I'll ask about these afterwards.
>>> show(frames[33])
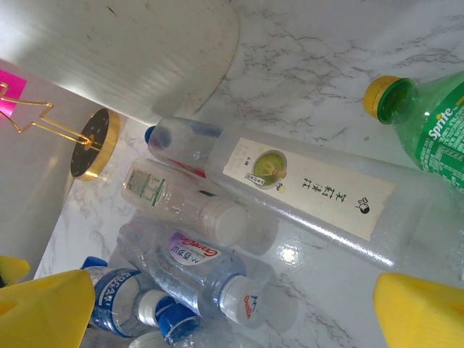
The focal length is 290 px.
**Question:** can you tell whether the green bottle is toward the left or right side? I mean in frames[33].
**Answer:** right

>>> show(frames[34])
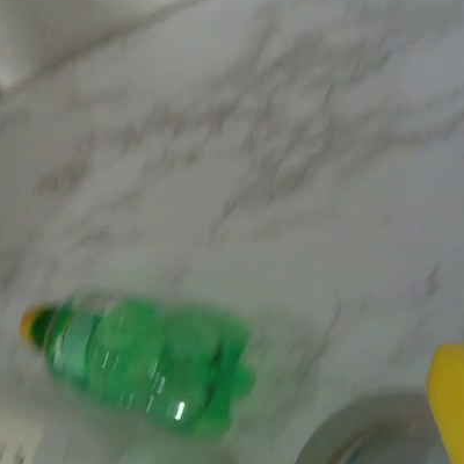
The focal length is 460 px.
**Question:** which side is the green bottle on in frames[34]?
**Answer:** left

